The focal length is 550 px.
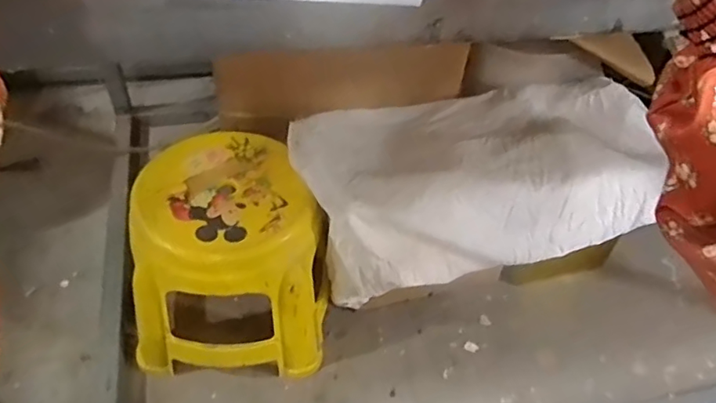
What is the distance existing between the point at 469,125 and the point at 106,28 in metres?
0.855

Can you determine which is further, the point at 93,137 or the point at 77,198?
the point at 93,137

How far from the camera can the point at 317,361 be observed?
96.8 cm

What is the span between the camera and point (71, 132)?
4.386 ft

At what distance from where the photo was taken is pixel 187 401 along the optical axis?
915 millimetres

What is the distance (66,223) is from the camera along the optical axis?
116.7cm

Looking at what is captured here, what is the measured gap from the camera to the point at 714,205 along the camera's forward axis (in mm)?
222

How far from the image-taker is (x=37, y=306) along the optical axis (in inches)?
39.60

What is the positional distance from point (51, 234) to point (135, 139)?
0.979 feet

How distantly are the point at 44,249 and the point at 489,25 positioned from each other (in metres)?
1.098

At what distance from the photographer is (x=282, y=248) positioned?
801mm

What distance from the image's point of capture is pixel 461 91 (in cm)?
106.4

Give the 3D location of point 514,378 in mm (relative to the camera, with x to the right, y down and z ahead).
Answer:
(278, 315, 984)

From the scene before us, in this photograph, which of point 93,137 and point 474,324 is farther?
point 93,137

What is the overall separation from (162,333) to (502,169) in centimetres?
60.9

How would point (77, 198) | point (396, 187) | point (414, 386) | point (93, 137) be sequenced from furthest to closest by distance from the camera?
point (93, 137) → point (77, 198) → point (414, 386) → point (396, 187)

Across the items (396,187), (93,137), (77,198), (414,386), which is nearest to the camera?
(396,187)

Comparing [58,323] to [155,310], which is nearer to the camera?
[155,310]

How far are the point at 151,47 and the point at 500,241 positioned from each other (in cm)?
75.8

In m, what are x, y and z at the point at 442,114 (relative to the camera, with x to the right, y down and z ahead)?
(0.155, -0.159, 1.017)

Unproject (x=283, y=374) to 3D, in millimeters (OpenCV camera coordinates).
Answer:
(-127, 296, 946)

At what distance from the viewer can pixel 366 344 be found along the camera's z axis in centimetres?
101.3

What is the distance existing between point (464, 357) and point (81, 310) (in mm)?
717
